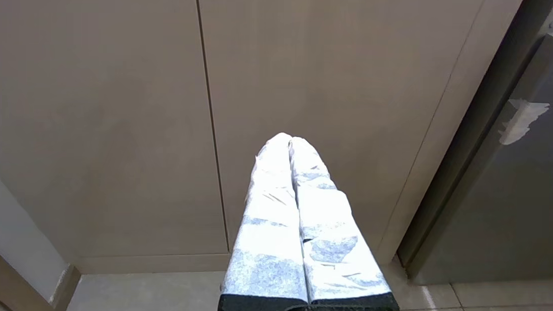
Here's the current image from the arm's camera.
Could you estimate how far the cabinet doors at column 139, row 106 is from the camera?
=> Around 63.4 cm.
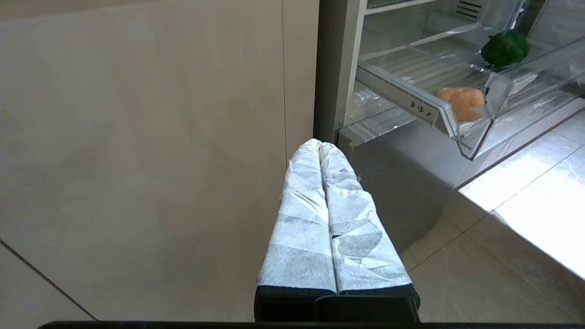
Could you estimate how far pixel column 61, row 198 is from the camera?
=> Around 42.2 cm.
